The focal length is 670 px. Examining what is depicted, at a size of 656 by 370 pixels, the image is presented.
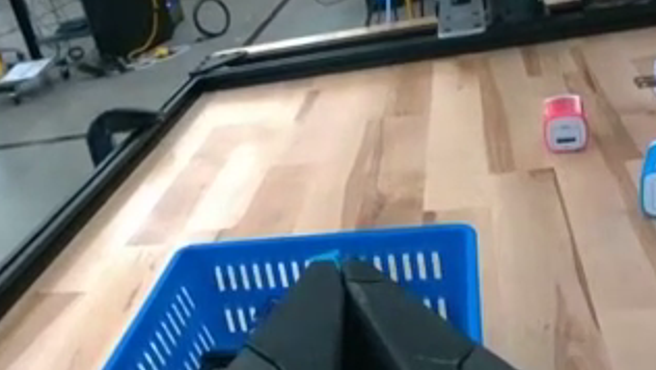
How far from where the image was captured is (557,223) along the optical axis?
1.355 feet

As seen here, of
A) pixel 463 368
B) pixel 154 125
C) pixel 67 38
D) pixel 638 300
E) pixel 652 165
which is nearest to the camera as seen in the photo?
pixel 463 368

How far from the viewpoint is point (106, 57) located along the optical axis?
4155 millimetres

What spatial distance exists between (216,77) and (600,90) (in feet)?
1.383

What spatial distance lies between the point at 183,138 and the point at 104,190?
0.385ft

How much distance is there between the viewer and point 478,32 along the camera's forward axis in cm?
70.9

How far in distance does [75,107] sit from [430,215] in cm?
359.1

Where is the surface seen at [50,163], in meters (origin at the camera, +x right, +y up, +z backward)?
(-1.291, 0.102, -3.032)

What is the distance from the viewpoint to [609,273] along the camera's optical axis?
1.191 feet

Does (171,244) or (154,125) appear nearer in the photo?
(171,244)

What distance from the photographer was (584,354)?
31.6 cm

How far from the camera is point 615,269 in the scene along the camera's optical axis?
36.6cm

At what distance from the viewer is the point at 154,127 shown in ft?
2.201

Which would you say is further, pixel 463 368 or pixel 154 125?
pixel 154 125

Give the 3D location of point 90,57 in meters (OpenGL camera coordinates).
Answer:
(-1.578, 0.846, -4.322)

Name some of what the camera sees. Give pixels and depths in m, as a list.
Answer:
- blue tray (231, 308): 0.358 m

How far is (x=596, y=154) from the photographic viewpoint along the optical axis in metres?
0.476

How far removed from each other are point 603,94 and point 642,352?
0.985ft
